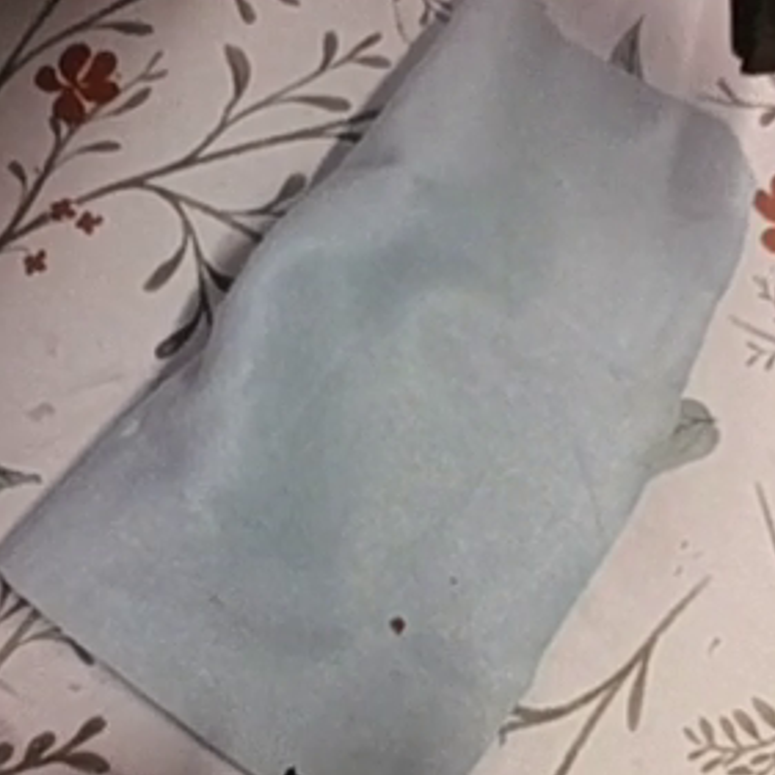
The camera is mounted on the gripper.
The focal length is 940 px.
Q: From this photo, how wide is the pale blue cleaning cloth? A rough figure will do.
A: 70 mm or so.
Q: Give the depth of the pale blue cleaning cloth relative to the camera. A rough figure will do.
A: Somewhere near 132 mm.
